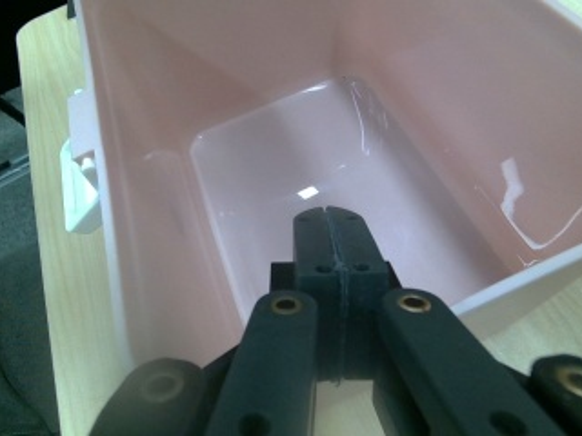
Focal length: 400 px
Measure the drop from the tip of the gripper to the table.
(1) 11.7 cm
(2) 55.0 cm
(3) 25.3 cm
1
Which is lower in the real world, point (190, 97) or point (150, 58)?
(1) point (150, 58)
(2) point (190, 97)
2
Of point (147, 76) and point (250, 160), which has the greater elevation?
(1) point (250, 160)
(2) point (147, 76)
2
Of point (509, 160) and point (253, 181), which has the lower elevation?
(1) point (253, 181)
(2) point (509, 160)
1
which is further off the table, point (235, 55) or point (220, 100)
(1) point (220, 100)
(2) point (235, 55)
2
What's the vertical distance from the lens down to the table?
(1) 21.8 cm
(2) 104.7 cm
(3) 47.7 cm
1
